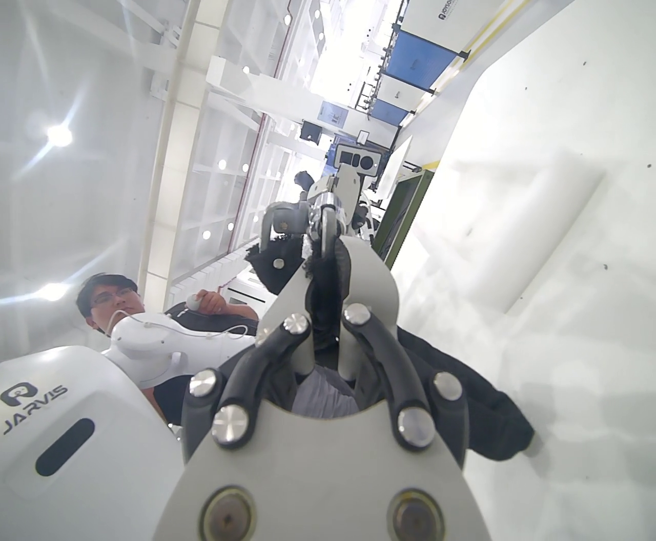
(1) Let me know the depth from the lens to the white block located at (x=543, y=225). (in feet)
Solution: Close to 0.7 feet.
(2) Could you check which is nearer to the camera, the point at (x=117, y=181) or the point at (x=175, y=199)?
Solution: The nearer one is the point at (x=117, y=181).
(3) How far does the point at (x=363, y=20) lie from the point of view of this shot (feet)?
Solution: Somewhere near 14.3 feet.
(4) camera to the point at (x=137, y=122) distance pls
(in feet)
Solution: About 10.9 feet from the camera.
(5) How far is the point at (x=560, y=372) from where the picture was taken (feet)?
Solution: Its depth is about 0.6 feet.
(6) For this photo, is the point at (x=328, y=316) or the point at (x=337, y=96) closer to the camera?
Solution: It looks like the point at (x=328, y=316) is nearer.
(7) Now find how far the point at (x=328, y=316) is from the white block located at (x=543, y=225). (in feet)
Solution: About 0.7 feet, straight-line.
